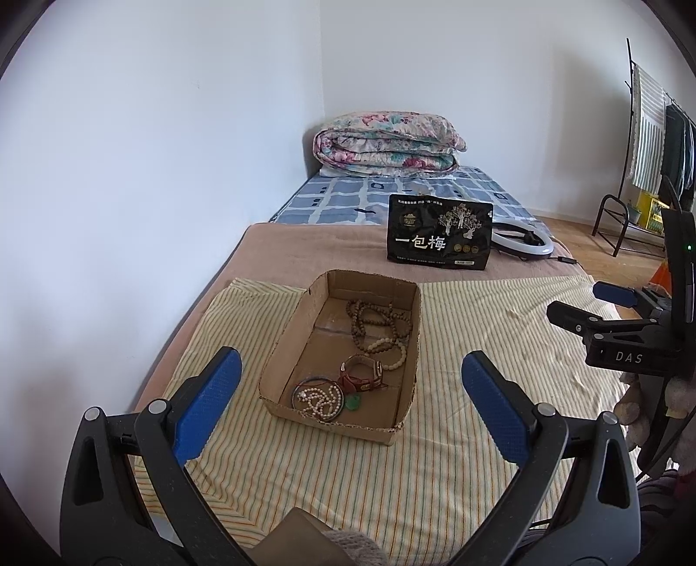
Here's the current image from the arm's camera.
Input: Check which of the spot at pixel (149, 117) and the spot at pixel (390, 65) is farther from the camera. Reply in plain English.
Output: The spot at pixel (390, 65) sits farther back.
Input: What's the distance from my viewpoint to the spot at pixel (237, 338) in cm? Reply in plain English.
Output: I'd estimate 40.9 centimeters.
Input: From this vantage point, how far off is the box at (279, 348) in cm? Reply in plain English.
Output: Maybe 33.0 centimeters.
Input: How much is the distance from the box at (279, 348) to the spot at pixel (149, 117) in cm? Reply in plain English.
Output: Estimated: 43.7 centimeters.
